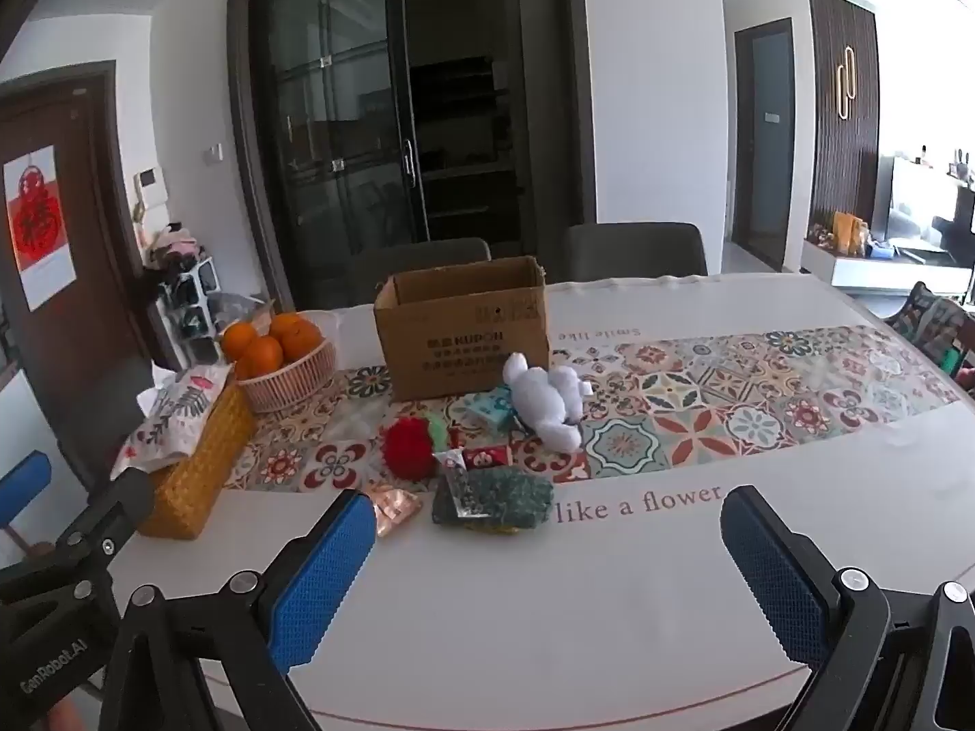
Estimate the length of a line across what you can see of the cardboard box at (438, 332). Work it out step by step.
True size ≈ 22.6 cm
Opposite edges: (380, 340), (545, 318)
Size in pixels = √((545 − 380)² + (340 − 318)²) = 166 px
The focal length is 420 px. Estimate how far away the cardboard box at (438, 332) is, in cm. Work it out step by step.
Depth = focal length × true size / size in pixels = 420 × 22.6 / 166 = 57.2 cm
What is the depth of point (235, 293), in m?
1.678
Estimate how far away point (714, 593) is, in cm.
32.1
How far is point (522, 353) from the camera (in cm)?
57.8
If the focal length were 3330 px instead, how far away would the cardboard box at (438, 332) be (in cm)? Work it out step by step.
Depth = focal length × true size / size in pixels = 3330 × 22.6 / 166 = 453.4 cm
